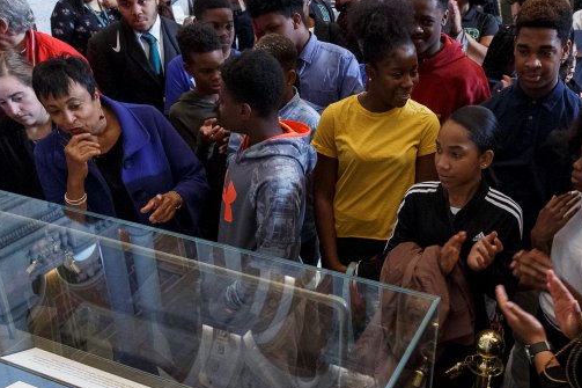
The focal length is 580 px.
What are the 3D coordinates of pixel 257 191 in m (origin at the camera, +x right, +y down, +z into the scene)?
(-0.10, 0.00, 2.06)

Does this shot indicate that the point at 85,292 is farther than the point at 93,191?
No

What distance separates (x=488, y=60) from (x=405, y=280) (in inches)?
95.4

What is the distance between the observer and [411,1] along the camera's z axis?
2.82 metres

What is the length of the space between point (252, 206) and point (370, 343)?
81 cm

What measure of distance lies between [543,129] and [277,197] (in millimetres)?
1144

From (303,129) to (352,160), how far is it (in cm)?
22

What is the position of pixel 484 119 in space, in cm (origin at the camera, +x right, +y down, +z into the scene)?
(64, -24, 184)

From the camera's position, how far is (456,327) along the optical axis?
185 centimetres

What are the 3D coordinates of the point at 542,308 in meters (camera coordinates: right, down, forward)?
(0.90, 0.41, 1.94)

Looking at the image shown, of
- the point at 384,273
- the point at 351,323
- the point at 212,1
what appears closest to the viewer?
the point at 351,323

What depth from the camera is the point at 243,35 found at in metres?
4.41

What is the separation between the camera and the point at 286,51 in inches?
102

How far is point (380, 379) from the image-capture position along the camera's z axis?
129cm

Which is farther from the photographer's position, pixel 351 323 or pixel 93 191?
pixel 93 191

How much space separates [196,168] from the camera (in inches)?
102

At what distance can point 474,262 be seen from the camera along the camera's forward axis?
175 centimetres

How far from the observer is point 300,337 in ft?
5.12

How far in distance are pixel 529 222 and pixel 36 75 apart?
6.39 ft

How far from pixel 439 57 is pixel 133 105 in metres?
1.44

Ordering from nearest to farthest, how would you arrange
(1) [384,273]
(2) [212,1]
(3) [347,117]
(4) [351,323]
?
(4) [351,323] → (1) [384,273] → (3) [347,117] → (2) [212,1]

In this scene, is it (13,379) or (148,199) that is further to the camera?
(148,199)

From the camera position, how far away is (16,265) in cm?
207
